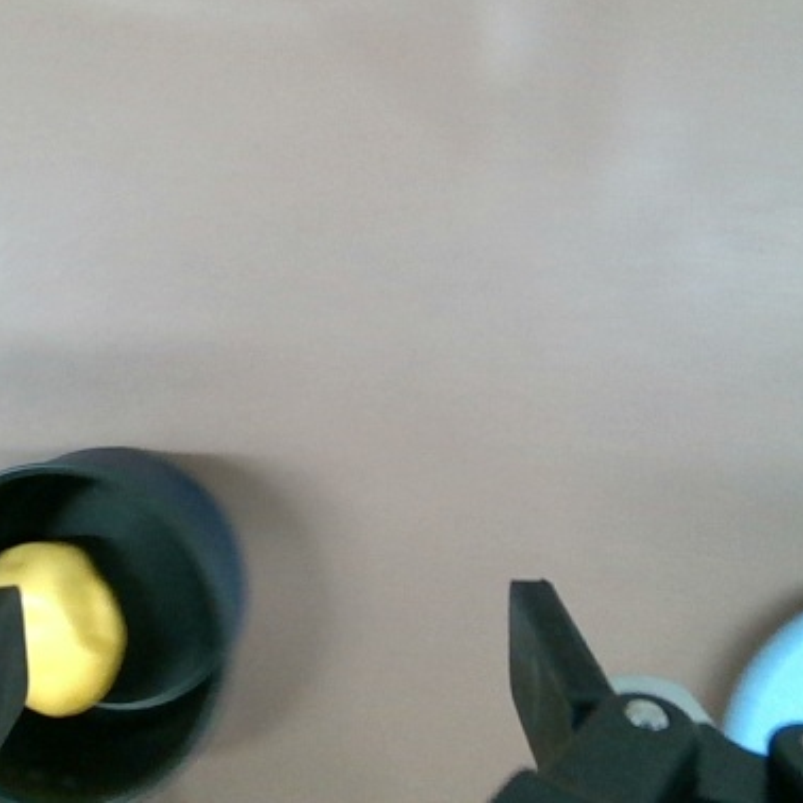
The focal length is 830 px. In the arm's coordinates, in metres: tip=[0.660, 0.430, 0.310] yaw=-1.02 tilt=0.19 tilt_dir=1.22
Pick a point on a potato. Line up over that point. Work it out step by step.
Potato: at (62, 623)
Going straight down, the gripper lands at: (362, 415)
Offset right in the picture ≈ -0.159 m
Offset up in the picture ≈ -0.104 m
Picture right, in the arm's axes = (cos(yaw), sin(yaw)) = (cos(-1.02), sin(-1.02)) = (0.523, -0.852)
Picture up, in the arm's axes = (-sin(yaw), cos(yaw)) = (0.852, 0.523)
Move = offset right * picture right + offset up * picture up = -0.159 * (0.523, -0.852) + (-0.104) * (0.852, 0.523) = (-0.172, 0.081) m
Goal = tip + move = (0.660, 0.430) + (-0.172, 0.081) = (0.488, 0.511) m
Length of the move = sqrt((-0.172)^2 + 0.081^2) = 0.190 m
Lined up already (within 0.02 m)? 0.190 >= 0.02, so no
